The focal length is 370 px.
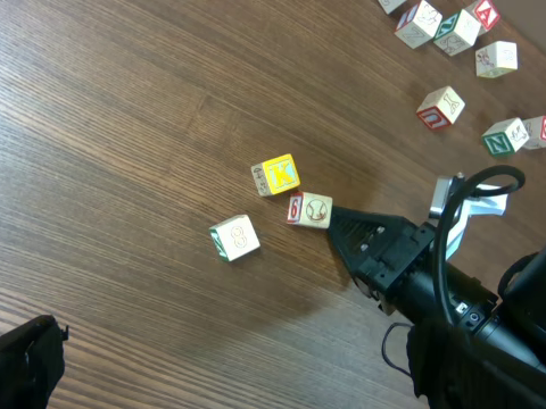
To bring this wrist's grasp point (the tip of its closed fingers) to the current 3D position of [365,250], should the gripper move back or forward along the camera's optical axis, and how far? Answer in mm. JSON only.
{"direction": "forward", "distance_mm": 215}

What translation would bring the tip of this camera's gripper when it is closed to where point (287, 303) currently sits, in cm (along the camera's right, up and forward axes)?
(2.2, -6.1, 25.9)

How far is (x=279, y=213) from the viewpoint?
35.4cm

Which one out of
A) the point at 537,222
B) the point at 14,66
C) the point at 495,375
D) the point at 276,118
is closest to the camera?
the point at 495,375

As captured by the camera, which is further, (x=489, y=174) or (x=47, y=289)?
(x=489, y=174)

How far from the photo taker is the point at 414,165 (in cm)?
41.8

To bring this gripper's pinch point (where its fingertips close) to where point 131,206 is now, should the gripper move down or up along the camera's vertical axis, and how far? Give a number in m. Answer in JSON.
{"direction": "up", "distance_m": 0.032}

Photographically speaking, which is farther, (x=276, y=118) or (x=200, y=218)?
(x=276, y=118)

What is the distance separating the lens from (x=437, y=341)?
0.299 ft

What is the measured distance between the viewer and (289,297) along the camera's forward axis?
355 mm

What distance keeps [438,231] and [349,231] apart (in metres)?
0.076

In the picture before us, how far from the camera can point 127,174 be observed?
303mm

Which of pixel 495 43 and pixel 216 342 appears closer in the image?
pixel 216 342

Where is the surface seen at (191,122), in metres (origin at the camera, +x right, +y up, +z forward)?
(-0.073, 0.074, 0.326)

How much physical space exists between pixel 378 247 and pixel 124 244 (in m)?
0.208

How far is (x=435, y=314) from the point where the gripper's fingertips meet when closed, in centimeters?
22.8

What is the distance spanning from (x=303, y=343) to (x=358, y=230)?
0.124m

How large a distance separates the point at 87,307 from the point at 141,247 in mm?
64

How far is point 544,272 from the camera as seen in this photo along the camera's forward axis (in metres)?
0.238

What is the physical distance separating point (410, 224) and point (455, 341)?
23.2cm

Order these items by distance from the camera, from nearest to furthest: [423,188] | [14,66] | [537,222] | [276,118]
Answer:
[14,66] → [276,118] → [423,188] → [537,222]

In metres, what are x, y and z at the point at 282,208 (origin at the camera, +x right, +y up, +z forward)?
(0.008, -0.004, 0.356)

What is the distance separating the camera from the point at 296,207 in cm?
33.9

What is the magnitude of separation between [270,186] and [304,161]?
0.063m

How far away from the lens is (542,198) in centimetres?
49.5

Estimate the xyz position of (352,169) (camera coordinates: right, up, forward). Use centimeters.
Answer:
(8.0, 3.6, 38.7)

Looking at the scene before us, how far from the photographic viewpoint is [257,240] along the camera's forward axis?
345mm
